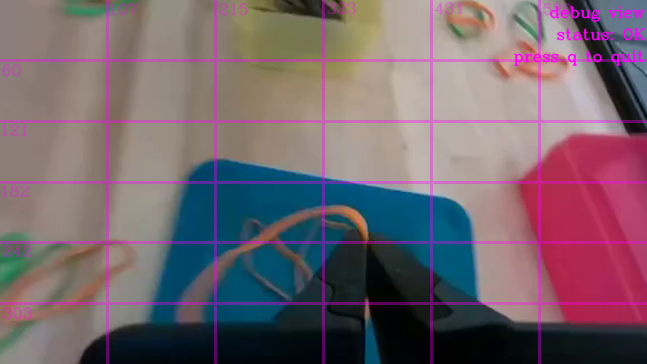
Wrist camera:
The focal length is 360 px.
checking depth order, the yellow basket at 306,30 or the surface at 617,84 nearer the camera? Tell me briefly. Looks like the yellow basket at 306,30.
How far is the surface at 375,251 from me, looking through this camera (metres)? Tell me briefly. About 0.090 m from the camera.
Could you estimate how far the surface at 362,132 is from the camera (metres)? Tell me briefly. 0.330 m from the camera.
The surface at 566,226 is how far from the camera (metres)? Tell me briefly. 0.288 m.
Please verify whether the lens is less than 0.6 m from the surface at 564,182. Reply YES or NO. YES.
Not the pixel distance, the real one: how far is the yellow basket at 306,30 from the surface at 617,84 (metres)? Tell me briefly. ~0.409 m
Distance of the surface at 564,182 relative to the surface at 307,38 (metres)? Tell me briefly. Straight line: 0.242 m.
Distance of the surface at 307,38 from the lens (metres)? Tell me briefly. Roughly 0.302 m from the viewpoint.
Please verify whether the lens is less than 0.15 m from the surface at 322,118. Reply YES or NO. NO.
